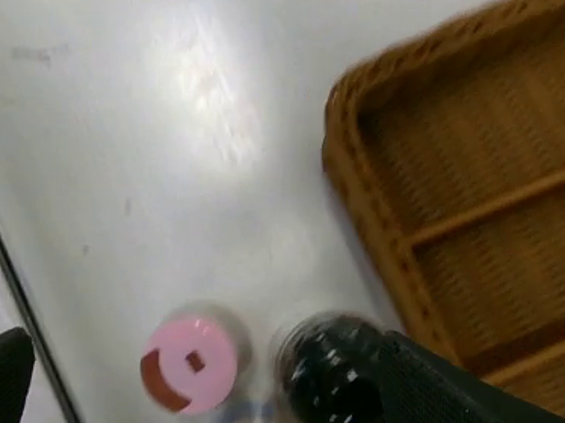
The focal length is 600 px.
depth from camera for the pink cap near x=191, y=363
Round it. Don't use digits. eleven inches
Please report the distance between the lens and the wicker basket near x=523, y=216. Round it. Don't use digits. fifteen inches
width of the pink cap near x=191, y=363? Round it. Don't use digits. two inches
